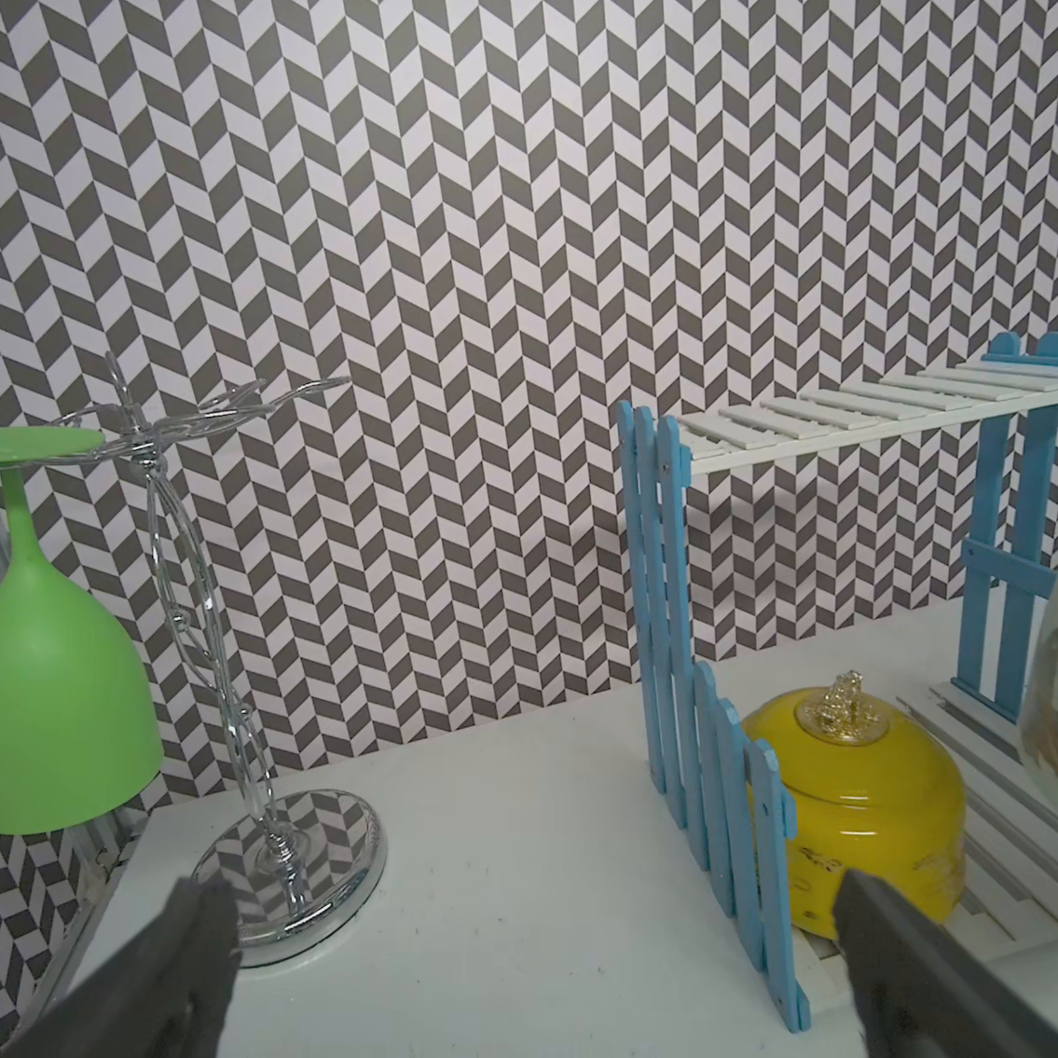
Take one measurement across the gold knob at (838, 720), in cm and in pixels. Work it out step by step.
Real span ≈ 4.0 cm
Opposite edges: (814, 736), (871, 699)
Span in pixels = sqrt((871 - 814)^2 + (736 - 699)^2) = 68 px
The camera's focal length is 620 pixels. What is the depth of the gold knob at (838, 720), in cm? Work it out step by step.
Depth = focal length * real span / span in pixels = 620 * 4.0 / 68 = 36.5 cm
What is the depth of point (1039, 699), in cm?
24.5
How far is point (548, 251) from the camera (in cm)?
53.8
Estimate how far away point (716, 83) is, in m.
0.524
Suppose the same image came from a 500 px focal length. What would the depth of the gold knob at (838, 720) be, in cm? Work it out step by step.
Depth = focal length * real span / span in pixels = 500 * 4.0 / 68 = 29.4 cm
